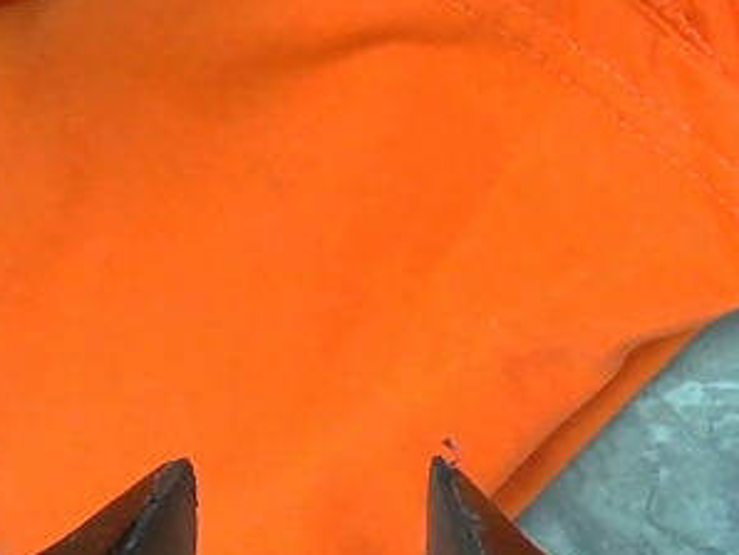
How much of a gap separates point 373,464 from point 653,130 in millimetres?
86

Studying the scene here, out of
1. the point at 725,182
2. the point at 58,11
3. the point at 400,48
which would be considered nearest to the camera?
the point at 725,182

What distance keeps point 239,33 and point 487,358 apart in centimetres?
8.8

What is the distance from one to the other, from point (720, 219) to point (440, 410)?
0.06 meters

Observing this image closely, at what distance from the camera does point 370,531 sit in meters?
0.20

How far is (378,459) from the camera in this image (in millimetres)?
203

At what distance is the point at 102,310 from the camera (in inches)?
9.14

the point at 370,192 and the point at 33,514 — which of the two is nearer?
the point at 370,192

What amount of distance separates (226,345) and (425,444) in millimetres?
52

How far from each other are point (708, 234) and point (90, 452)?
0.15 m

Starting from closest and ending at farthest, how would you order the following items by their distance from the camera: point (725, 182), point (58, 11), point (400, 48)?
point (725, 182)
point (400, 48)
point (58, 11)

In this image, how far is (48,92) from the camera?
0.24m

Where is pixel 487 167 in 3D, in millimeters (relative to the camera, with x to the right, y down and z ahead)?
(23, -21, 195)

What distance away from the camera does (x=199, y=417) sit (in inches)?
8.83

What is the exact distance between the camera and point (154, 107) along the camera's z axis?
8.83 inches

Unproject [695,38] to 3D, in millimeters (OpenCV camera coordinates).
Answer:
(60, -44, 187)

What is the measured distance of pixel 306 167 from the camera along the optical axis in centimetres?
20.9

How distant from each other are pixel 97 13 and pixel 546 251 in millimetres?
119

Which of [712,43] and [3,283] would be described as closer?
[712,43]

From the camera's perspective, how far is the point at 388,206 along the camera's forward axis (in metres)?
0.20

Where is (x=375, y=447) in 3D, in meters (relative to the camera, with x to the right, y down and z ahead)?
(0.001, 0.036, 0.203)

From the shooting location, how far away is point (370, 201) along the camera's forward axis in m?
0.20

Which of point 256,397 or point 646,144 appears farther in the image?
point 256,397
